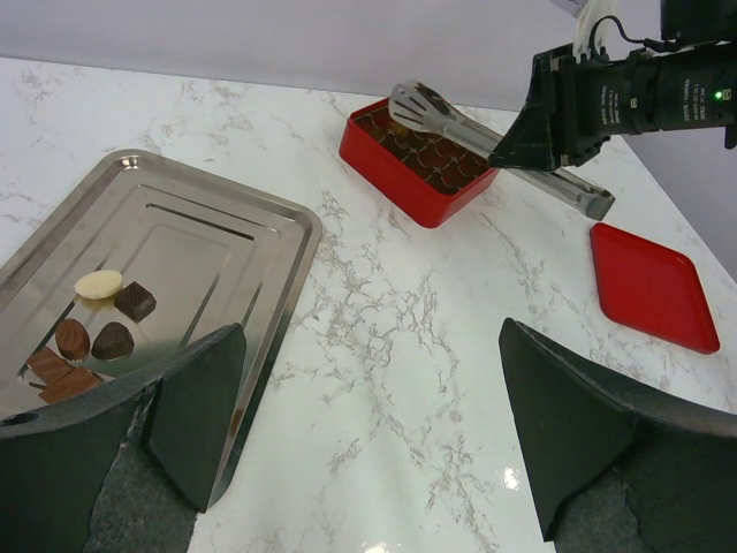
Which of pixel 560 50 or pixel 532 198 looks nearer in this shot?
pixel 560 50

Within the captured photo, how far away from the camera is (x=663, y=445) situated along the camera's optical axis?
0.07 metres

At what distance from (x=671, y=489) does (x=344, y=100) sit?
730mm

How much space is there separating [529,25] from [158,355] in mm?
738

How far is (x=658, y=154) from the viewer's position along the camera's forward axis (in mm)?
913

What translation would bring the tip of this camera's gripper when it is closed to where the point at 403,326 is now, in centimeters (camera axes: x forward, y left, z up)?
(35.6, -3.4, -3.6)

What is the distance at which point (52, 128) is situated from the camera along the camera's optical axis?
52.2 centimetres

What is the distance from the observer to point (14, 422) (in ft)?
0.24

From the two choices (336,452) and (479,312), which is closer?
(336,452)

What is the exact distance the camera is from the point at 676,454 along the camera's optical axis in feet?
0.21

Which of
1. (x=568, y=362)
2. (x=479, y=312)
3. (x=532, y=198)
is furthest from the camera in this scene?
(x=532, y=198)

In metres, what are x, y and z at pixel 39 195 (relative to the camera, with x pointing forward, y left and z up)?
(0.468, 0.353, 0.087)

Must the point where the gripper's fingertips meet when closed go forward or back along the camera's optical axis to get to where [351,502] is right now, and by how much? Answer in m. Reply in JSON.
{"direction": "forward", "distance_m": 0.237}

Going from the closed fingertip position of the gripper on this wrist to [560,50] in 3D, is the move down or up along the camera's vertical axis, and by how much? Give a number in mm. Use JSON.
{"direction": "up", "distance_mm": 202}

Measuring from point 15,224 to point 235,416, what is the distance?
297 mm

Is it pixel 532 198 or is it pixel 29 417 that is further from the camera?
pixel 532 198

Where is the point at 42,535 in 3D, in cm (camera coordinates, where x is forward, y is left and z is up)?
(6.3, 4.7, -3.6)

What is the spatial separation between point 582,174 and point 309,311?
0.58m

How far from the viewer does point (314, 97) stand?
0.70 meters

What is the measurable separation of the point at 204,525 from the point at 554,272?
0.52 m

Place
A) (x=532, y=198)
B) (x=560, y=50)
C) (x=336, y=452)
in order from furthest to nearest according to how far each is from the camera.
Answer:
(x=532, y=198) > (x=336, y=452) > (x=560, y=50)

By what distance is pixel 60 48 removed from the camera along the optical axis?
1.925 feet

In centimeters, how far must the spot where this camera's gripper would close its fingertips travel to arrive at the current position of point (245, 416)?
29.0

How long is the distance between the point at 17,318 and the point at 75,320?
0.168 feet

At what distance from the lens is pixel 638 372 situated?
566 mm

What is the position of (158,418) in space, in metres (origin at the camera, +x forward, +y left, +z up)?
(0.091, 0.044, -0.029)

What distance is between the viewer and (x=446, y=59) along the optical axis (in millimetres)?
749
